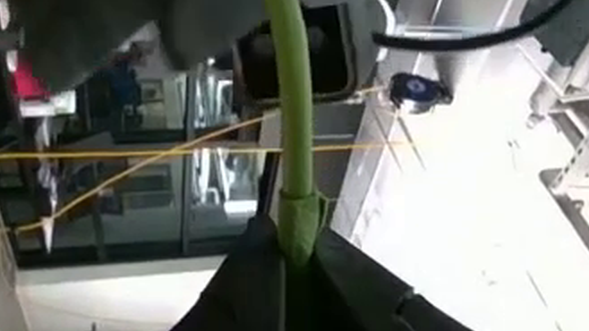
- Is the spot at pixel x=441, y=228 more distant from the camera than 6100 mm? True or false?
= False
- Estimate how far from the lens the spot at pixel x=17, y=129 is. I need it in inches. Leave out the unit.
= 98.1
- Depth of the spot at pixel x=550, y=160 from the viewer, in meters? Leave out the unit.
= 2.627
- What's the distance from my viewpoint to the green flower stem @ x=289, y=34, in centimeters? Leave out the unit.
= 8.8
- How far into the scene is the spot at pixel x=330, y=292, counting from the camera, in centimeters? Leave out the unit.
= 7.8
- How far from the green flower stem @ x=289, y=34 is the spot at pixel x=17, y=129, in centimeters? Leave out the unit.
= 271.2
